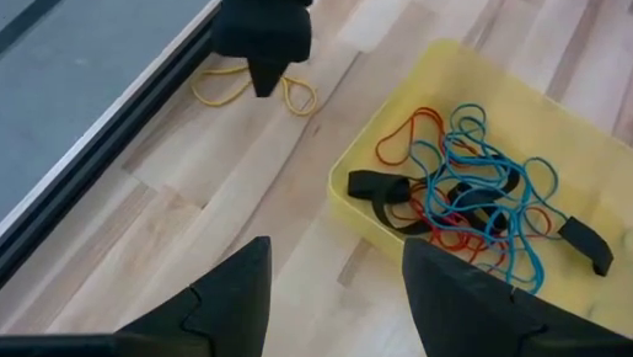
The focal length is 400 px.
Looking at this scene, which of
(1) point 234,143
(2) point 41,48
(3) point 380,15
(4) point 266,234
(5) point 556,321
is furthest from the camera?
(2) point 41,48

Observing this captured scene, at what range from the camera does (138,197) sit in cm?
34.9

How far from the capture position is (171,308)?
65mm

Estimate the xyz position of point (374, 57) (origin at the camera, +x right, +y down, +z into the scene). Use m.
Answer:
(0.061, -0.128, 0.425)

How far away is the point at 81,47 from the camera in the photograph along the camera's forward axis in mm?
1363

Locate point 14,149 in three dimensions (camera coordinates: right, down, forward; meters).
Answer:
(-0.956, -0.091, 1.215)

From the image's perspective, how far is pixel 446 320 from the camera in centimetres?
8.1

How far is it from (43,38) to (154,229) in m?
1.420

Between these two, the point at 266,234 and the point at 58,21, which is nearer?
the point at 266,234

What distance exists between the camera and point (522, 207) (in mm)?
365

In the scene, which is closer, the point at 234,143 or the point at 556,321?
the point at 556,321

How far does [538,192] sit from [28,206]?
45.7 centimetres

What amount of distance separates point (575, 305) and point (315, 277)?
22.6 centimetres

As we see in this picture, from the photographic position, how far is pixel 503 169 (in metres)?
0.369

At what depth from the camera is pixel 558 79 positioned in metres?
0.434

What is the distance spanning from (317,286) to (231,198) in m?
0.108

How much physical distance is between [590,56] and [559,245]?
23.0cm

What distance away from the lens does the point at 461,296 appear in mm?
75

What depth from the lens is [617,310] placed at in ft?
1.138

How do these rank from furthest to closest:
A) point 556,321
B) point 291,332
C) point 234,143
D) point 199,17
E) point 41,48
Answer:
1. point 41,48
2. point 199,17
3. point 234,143
4. point 291,332
5. point 556,321

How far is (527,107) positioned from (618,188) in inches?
4.51

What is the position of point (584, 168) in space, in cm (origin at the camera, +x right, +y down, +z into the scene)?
(26.2, -1.0, 39.6)

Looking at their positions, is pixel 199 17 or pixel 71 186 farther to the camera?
pixel 199 17
